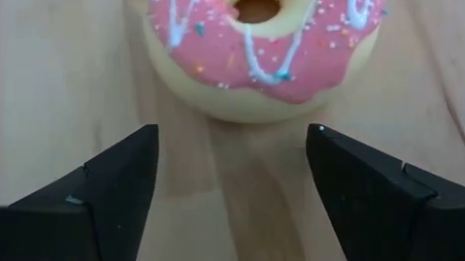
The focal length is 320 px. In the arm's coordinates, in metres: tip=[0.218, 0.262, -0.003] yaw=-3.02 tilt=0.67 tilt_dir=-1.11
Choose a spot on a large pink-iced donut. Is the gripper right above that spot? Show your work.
Large pink-iced donut: pixel (287, 64)
Spot straight below the gripper: (244, 143)
Offset right in the picture ≈ 0.018 m
Offset up in the picture ≈ 0.020 m
Picture right, in the arm's axes = (cos(yaw), sin(yaw)) = (cos(-3.02), sin(-3.02)) = (-0.993, -0.121)
Picture up, in the arm's axes = (-sin(yaw), cos(yaw)) = (0.121, -0.993)
Move = offset right · picture right + offset up · picture up = 0.018 · (-0.993, -0.121) + 0.020 · (0.121, -0.993) = (-0.015, -0.022) m
Target = tip + move = (0.218, 0.262) + (-0.015, -0.022) = (0.203, 0.240) m
Distance to move = √((-0.015)² + (-0.022)²) = 0.027 m
Lined up (within 0.02 m)? 0.027 ≥ 0.02, so no
